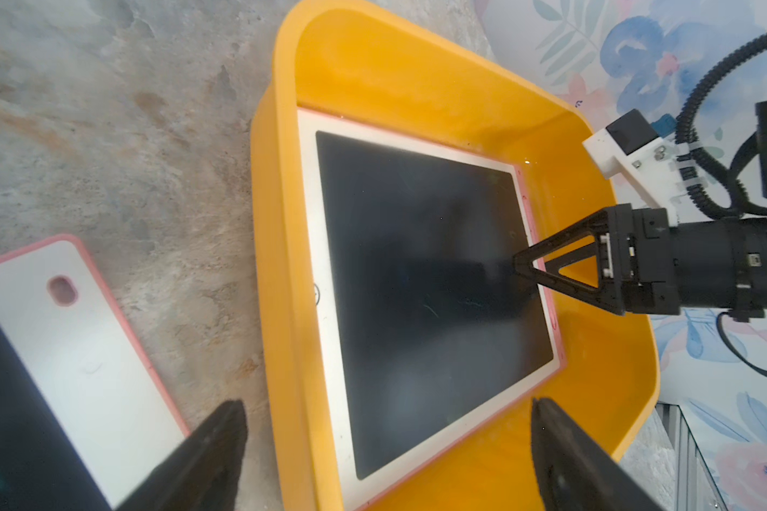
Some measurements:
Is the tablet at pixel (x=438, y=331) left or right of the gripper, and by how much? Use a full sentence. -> To line the gripper up with the tablet at pixel (x=438, y=331), it needs to move 3.3 centimeters to the right.
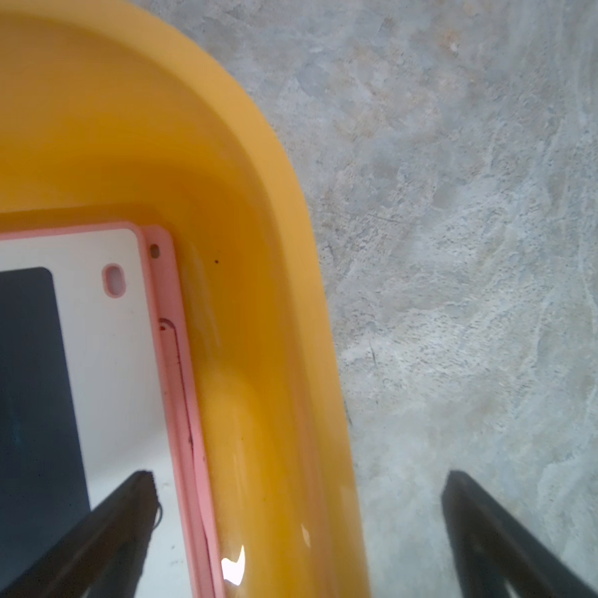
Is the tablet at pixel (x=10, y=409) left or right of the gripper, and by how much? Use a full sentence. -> To line the gripper up with the tablet at pixel (x=10, y=409), it needs to move 9.3 centimeters to the left.
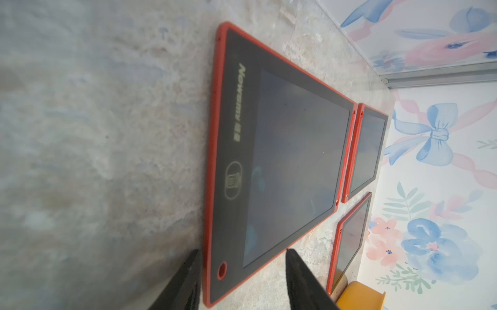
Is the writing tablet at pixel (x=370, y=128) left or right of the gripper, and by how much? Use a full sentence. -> To line the gripper up with the writing tablet at pixel (x=370, y=128), it needs to move 21.9 centimeters to the right.
